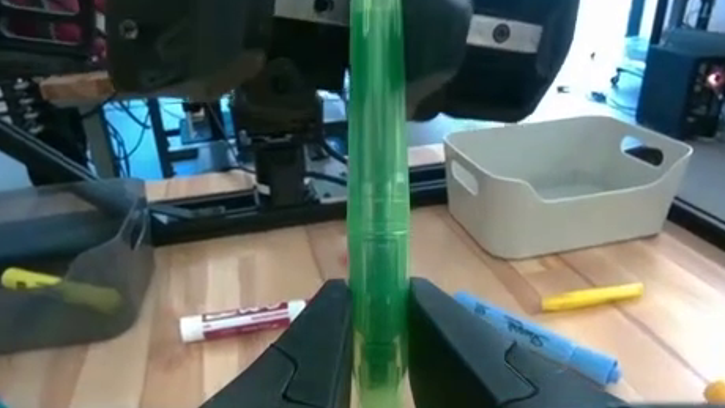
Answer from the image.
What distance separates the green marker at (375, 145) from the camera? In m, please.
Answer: 0.103 m
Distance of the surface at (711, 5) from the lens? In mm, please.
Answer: 3385 mm
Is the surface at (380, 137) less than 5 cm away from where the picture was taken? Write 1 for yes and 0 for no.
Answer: 0
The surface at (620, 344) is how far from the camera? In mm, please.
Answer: 362 mm
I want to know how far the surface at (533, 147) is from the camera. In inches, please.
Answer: 22.3 in
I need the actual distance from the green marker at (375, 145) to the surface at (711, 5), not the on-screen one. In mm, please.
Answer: 4150 mm
